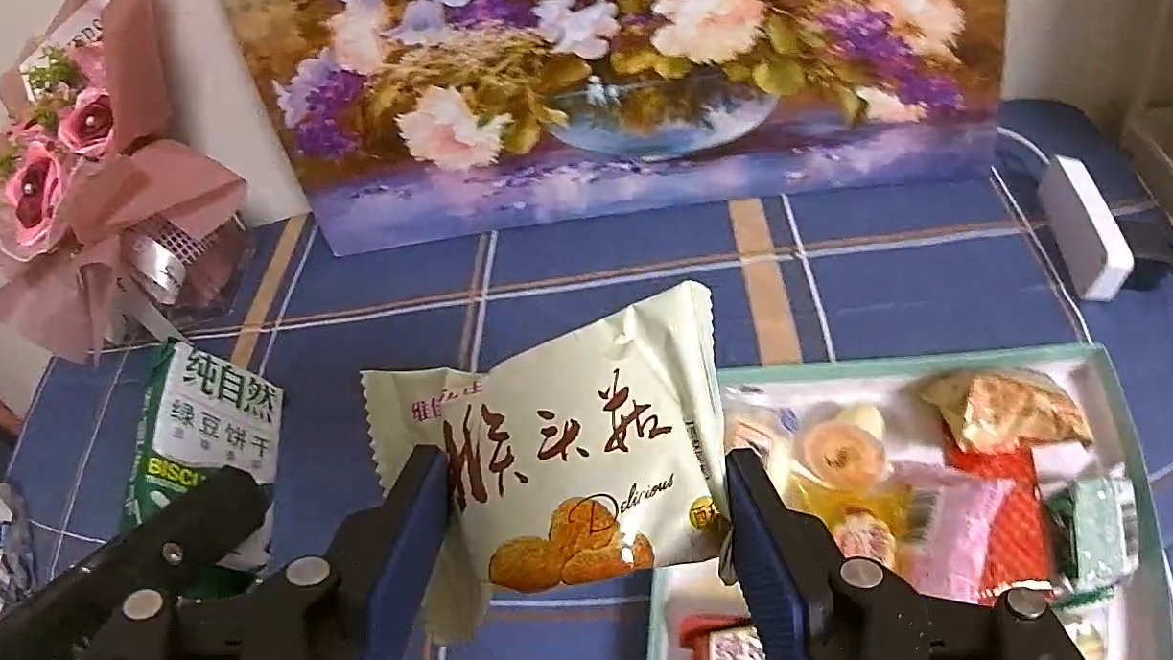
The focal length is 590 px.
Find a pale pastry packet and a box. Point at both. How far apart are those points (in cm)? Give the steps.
Pale pastry packet: at (585, 450), depth ≈ 10.5 cm
Box: at (910, 420), depth ≈ 30.1 cm
Difference in the image plane ≈ 19.9 cm
Depth difference = 30.1 - 10.5 = 19.6 cm
Distance = sqrt(difference in the image plane^2 + depth difference^2) = sqrt(19.9^2 + 19.6^2) = 27.9 cm
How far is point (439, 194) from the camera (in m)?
0.462
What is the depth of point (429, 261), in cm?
47.9
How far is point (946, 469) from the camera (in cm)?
26.5
